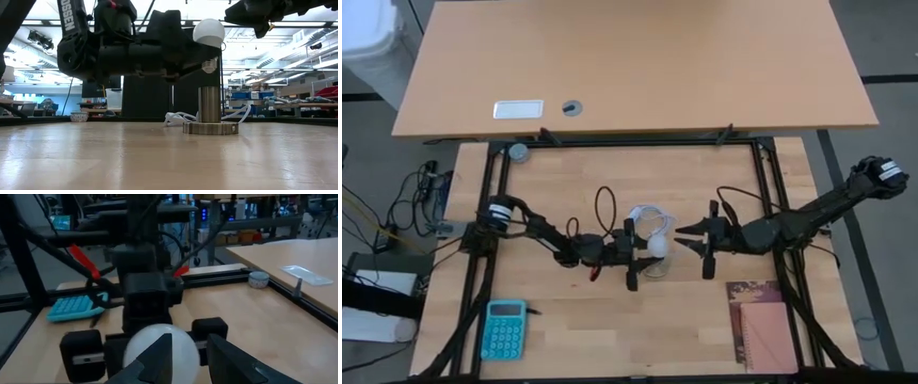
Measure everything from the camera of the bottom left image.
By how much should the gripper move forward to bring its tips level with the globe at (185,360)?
Around 0.025 m
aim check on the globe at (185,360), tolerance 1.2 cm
No
